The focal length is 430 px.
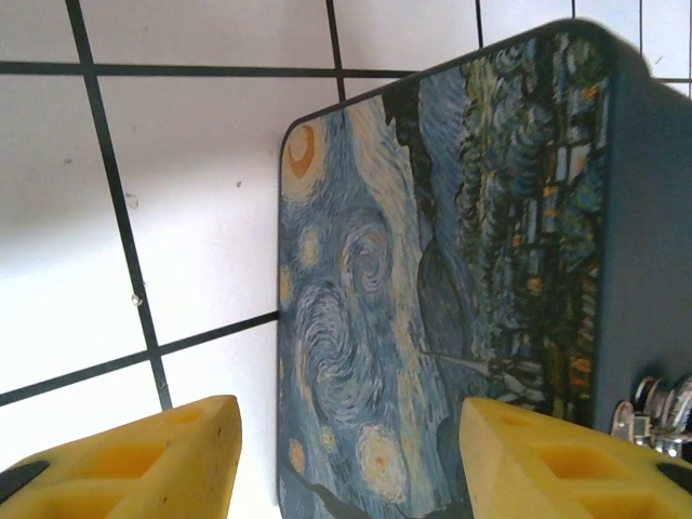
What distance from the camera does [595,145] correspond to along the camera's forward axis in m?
0.08

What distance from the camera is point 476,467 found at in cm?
8.4

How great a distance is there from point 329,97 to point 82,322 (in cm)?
13.3

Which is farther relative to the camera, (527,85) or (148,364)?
(148,364)

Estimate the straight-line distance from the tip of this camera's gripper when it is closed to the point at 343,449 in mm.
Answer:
56

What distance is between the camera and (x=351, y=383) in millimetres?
137

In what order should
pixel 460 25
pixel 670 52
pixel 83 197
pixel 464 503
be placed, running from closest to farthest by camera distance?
pixel 464 503 < pixel 83 197 < pixel 460 25 < pixel 670 52

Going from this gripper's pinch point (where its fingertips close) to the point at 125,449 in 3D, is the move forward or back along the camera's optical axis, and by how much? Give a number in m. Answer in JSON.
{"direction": "back", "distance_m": 0.023}

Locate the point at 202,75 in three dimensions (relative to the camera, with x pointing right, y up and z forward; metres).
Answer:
(-0.053, 0.070, 0.159)

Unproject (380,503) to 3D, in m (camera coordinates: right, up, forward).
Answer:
(0.011, -0.073, 0.129)

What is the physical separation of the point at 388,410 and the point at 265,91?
0.13 meters

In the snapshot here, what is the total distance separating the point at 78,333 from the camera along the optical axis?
14.4 cm

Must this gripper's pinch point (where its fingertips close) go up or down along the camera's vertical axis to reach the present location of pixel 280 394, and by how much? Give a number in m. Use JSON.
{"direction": "down", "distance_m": 0.022}

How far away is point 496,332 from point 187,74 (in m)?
0.14

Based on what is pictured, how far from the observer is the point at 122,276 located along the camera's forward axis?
0.492 feet

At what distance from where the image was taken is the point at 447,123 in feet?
0.34

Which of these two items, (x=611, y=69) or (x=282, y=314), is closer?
(x=611, y=69)

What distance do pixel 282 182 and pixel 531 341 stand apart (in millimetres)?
117

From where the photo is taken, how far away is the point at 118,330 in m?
0.15

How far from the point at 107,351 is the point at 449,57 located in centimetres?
21.3

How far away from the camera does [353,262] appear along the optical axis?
0.13 metres

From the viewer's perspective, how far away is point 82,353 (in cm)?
14.5

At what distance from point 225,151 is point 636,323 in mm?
144

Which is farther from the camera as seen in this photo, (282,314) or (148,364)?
(282,314)

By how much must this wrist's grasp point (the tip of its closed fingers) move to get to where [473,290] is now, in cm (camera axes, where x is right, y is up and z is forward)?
(2.8, 2.8, 0.5)

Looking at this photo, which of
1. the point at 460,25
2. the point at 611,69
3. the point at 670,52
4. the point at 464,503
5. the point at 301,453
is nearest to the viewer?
the point at 611,69

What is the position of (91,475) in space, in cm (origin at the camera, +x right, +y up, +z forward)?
(-3.8, -3.2, 6.3)
